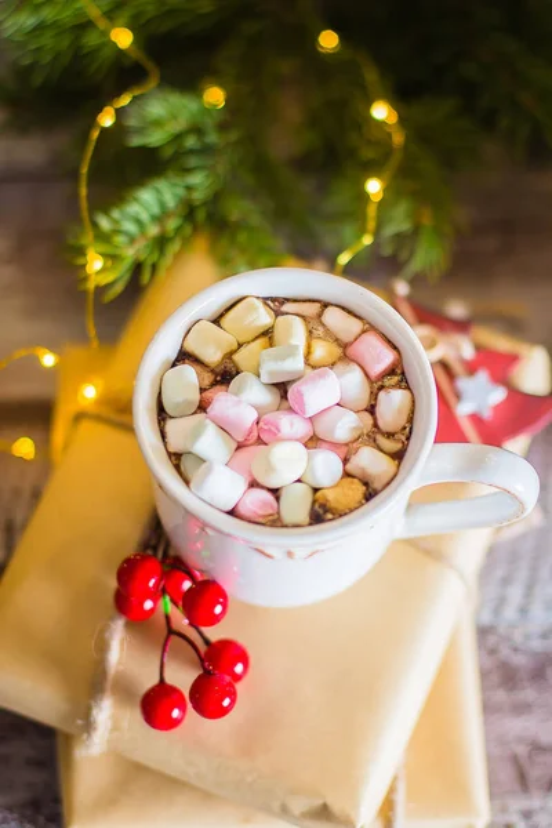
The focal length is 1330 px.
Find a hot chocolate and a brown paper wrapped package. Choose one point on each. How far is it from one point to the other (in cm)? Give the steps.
Hot chocolate: at (286, 410), depth ≈ 39.6 cm
Brown paper wrapped package: at (189, 807), depth ≈ 46.8 cm
Gap in the image plane ≈ 14.3 cm
Depth gap = 46.8 − 39.6 = 7.2 cm
Total distance = √(gap in the image plane² + depth gap²) = √(14.3² + 7.2²) = 16.0 cm
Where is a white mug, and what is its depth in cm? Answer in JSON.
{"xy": [352, 533], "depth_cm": 37.7}
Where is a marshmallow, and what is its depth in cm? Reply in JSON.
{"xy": [218, 486], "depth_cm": 37.9}
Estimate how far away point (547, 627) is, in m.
0.562
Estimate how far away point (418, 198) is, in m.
0.548
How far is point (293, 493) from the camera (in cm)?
38.2
